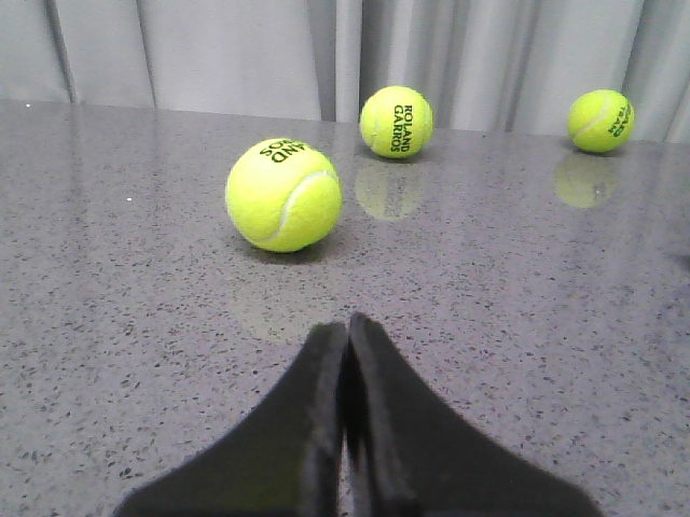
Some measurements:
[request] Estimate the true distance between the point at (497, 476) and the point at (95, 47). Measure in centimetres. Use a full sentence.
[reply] The real-world distance between the point at (497, 476) and the point at (95, 47) is approximately 66.3 centimetres.
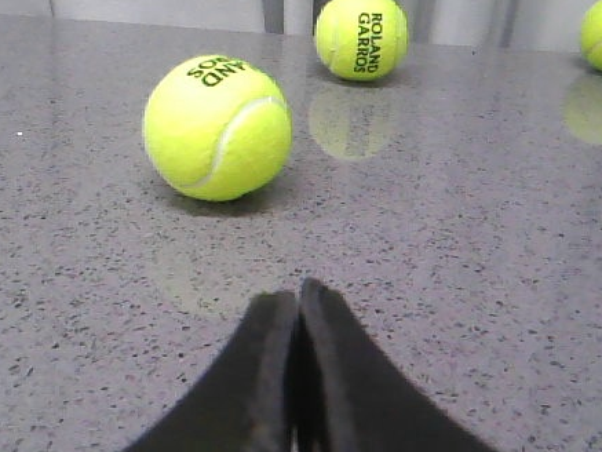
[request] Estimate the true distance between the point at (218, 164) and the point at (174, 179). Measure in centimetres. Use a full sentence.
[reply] The real-world distance between the point at (218, 164) and the point at (174, 179) is approximately 2.5 centimetres.
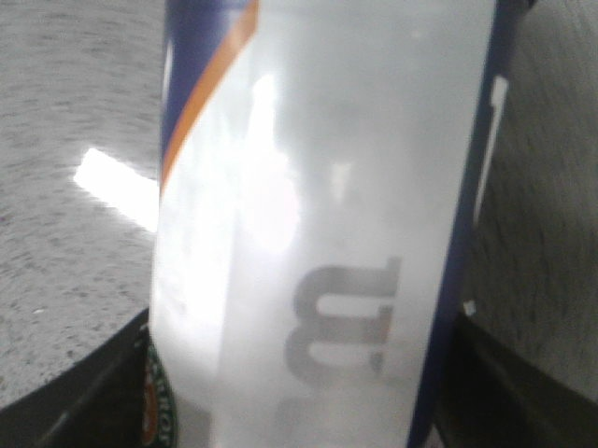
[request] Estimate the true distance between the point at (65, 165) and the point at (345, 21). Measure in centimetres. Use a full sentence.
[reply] The real-world distance between the point at (65, 165) and the point at (345, 21) is approximately 16.6 centimetres.
